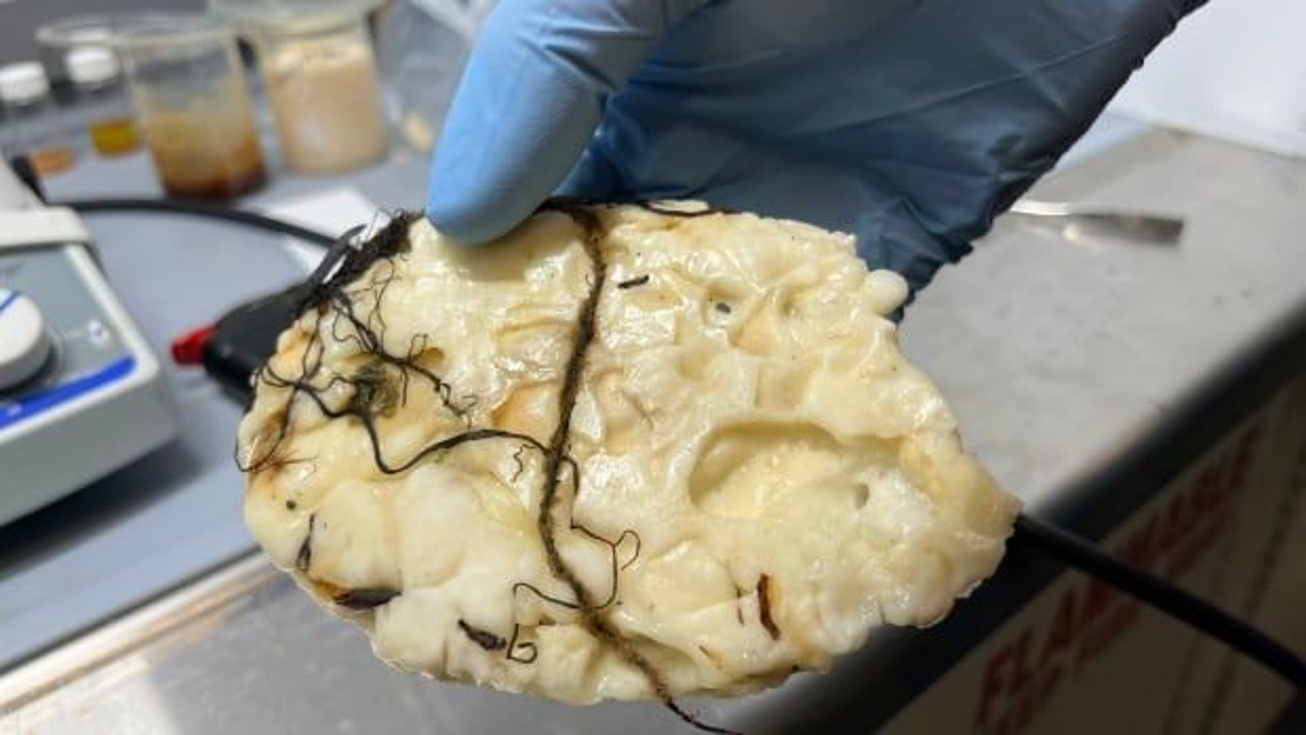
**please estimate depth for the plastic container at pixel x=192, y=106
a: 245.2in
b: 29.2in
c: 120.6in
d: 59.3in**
b

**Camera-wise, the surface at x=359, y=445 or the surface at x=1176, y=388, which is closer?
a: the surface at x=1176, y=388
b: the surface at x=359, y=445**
b

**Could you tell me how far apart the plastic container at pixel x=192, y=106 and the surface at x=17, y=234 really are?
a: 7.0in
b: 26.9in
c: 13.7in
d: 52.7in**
a

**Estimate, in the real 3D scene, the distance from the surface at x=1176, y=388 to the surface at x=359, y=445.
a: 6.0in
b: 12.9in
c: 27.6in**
b

